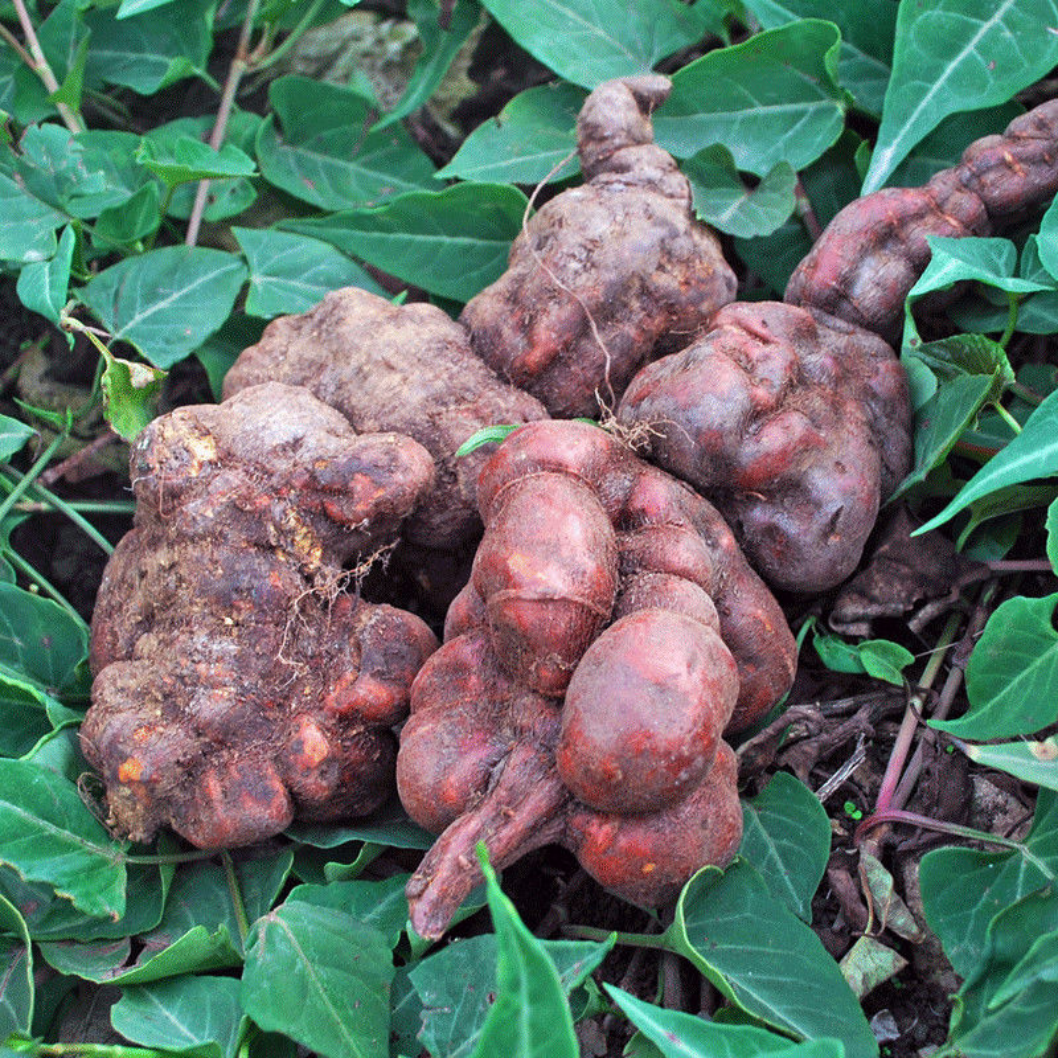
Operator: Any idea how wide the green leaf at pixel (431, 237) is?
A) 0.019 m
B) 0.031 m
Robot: B) 0.031 m
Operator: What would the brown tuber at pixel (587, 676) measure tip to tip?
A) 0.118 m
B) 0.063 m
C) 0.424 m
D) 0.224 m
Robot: A) 0.118 m
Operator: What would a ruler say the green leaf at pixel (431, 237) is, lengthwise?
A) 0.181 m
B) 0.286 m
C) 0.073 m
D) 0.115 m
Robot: C) 0.073 m
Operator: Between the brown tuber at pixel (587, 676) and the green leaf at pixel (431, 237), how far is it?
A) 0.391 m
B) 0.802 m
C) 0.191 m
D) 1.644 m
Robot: C) 0.191 m
